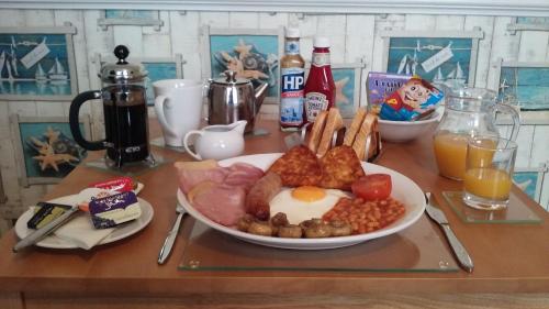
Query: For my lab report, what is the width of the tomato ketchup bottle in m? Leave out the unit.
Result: 0.049
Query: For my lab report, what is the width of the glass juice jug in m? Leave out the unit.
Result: 0.137
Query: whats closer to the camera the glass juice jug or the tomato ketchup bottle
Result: glass juice jug
